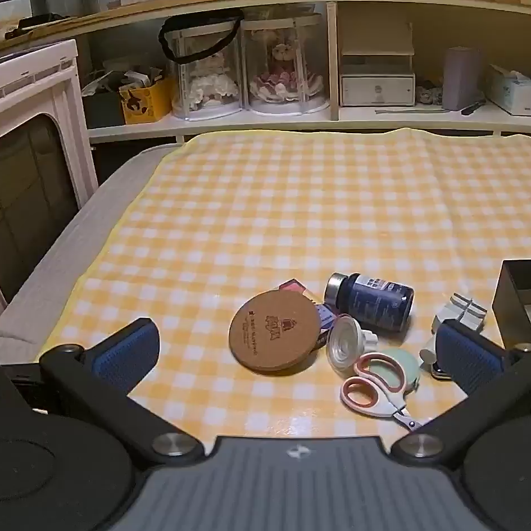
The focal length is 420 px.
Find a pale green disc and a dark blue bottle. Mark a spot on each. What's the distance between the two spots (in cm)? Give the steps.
Pale green disc: at (408, 359), depth ≈ 38.9 cm
Dark blue bottle: at (369, 301), depth ≈ 42.7 cm
Gap in the image plane ≈ 6.4 cm
Depth gap = 42.7 - 38.9 = 3.8 cm
Straight-line distance = sqrt(gap in the image plane^2 + depth gap^2) = sqrt(6.4^2 + 3.8^2) = 7.4 cm
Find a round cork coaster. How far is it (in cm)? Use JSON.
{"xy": [273, 330], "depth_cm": 41.7}
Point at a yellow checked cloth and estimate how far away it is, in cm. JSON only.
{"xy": [299, 208], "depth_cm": 62.8}
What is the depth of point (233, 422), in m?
0.340
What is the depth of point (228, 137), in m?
0.827
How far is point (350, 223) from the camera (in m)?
0.595
